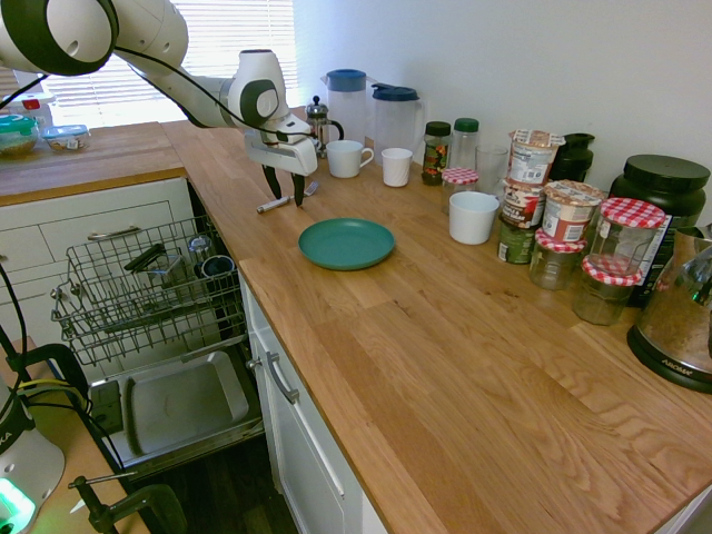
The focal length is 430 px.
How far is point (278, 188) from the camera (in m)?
1.076
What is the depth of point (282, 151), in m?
0.960
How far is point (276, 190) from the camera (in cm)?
107.2
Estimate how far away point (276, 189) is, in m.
1.071
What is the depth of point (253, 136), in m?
0.990
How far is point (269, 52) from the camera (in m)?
0.841
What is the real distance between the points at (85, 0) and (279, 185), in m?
0.645
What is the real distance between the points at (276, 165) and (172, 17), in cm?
42.2
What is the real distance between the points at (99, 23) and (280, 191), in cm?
63.9
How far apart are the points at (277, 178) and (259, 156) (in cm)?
7.1
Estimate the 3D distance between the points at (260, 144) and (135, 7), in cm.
45.5
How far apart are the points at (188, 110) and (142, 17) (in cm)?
28.2
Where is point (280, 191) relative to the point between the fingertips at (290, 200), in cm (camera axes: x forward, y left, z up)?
1.3, 2.7, 2.5
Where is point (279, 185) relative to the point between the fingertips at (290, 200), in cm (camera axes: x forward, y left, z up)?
0.3, 2.8, 3.9
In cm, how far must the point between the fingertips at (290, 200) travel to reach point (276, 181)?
5.8
